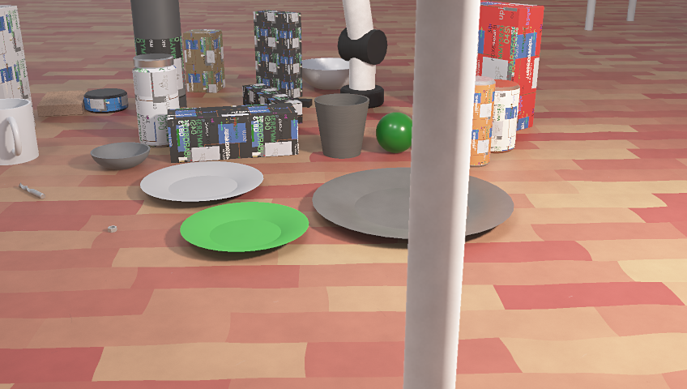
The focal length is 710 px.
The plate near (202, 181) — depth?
About 3.4 ft.
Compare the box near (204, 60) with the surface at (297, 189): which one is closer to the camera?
The surface at (297, 189).
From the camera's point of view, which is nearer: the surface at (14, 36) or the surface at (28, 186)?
The surface at (28, 186).
